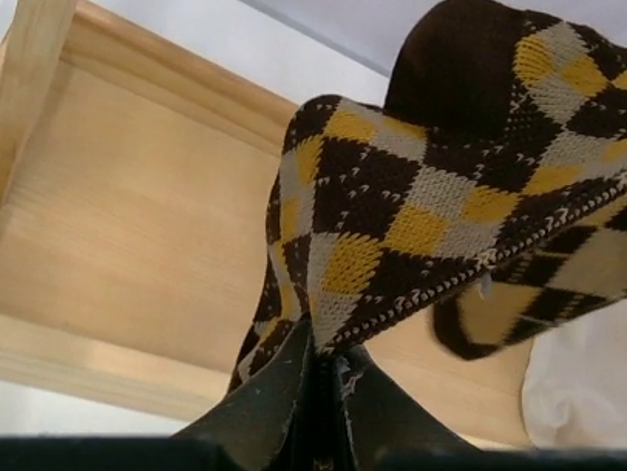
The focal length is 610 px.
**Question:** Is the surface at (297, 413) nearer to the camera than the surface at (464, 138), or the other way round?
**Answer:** surface at (297, 413)

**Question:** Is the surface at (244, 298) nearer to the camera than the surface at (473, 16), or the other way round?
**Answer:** surface at (473, 16)

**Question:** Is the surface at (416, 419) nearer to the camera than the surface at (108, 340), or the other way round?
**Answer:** surface at (416, 419)

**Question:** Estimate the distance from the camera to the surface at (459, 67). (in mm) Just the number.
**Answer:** 153

